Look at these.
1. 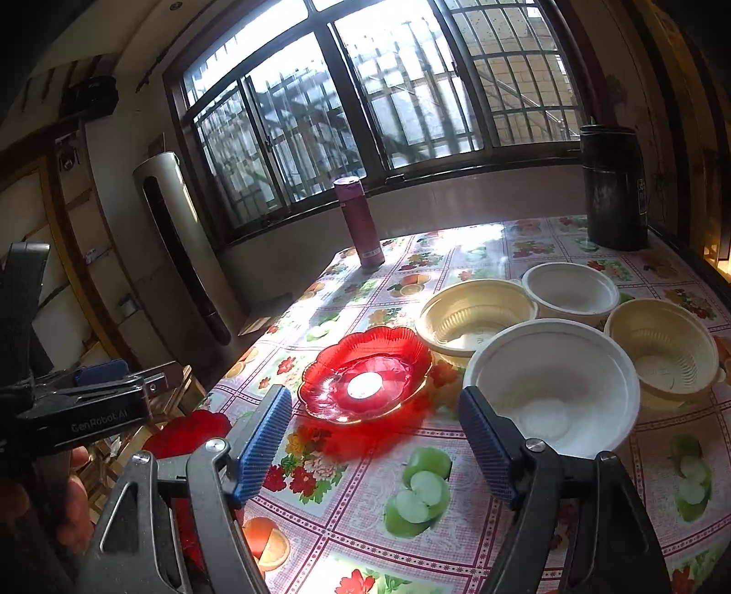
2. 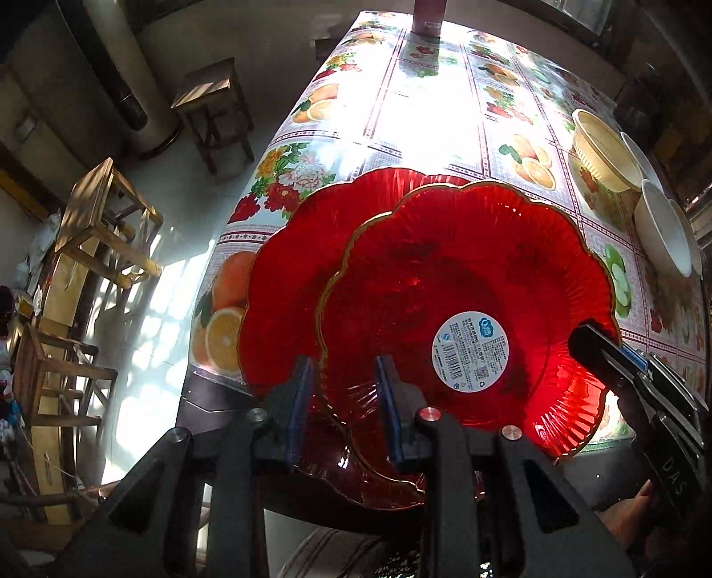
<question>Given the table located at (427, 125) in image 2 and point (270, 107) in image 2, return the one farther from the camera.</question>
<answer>Point (270, 107) in image 2.</answer>
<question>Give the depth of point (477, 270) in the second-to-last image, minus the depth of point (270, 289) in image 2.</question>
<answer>347 millimeters.</answer>
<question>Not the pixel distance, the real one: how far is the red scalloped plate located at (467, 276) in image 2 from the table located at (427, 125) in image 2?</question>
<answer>207 millimeters.</answer>
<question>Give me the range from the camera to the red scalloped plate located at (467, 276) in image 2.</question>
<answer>134 millimeters.</answer>
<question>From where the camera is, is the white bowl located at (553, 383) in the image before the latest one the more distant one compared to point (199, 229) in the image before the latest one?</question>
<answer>No.</answer>
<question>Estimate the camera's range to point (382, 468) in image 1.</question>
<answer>225 millimeters.</answer>
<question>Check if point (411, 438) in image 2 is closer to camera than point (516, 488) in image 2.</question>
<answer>No.</answer>
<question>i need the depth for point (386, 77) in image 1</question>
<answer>1086 millimeters.</answer>
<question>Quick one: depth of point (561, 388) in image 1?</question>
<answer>223 millimeters.</answer>
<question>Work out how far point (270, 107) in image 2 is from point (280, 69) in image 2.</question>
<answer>275 millimeters.</answer>
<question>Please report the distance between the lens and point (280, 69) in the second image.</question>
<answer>1104 millimeters.</answer>
